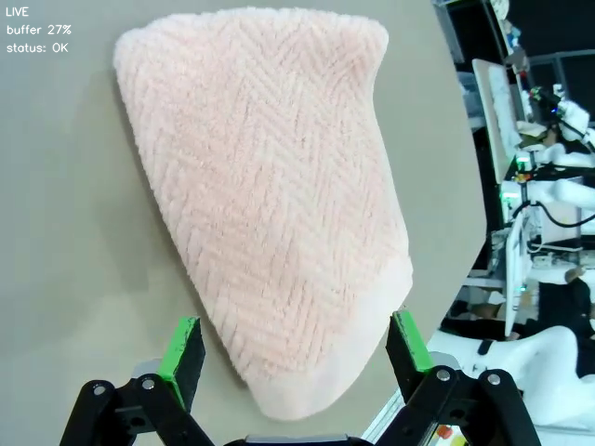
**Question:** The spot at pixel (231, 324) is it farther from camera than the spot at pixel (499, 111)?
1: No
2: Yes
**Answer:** 1: No

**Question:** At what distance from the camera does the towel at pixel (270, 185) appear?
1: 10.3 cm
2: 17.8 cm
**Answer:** 2: 17.8 cm

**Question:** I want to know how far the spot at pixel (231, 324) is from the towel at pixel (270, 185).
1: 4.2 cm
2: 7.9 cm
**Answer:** 2: 7.9 cm

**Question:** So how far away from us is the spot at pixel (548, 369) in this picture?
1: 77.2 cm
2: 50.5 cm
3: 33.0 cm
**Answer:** 2: 50.5 cm

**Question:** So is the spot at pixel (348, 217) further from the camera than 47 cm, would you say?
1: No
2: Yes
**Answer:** 1: No

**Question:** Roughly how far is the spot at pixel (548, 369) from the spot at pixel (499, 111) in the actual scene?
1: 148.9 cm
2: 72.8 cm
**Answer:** 1: 148.9 cm

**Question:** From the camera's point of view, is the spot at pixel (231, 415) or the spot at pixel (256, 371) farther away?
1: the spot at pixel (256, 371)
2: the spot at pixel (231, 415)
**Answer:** 2: the spot at pixel (231, 415)

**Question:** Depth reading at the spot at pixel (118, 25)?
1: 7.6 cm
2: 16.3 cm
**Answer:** 2: 16.3 cm

